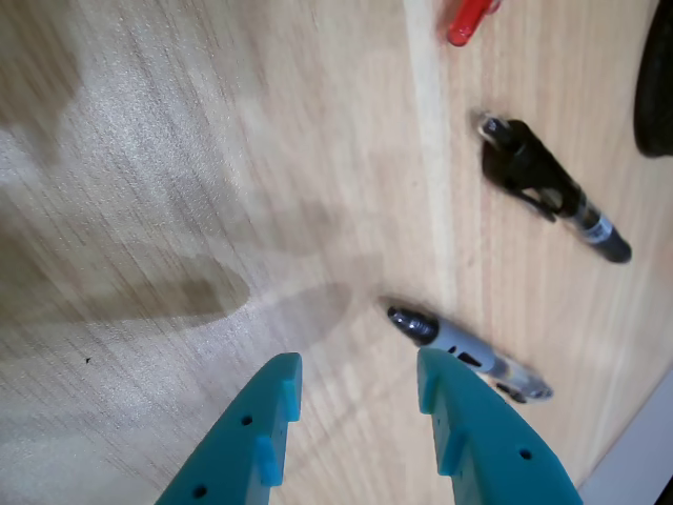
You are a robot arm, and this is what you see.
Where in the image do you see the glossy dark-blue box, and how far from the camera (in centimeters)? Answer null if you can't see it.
null

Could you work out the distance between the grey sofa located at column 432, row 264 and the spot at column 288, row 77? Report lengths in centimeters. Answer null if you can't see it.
null

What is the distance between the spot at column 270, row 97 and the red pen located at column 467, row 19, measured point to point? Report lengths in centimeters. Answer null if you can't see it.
Roughly 7 cm.

